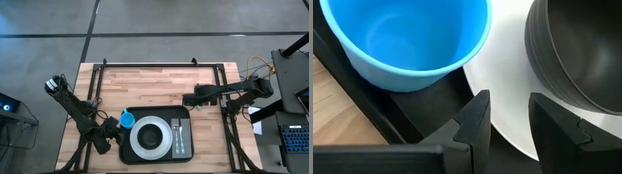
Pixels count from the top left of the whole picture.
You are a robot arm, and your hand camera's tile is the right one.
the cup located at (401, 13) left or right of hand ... left
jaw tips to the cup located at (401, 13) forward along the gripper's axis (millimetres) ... 89
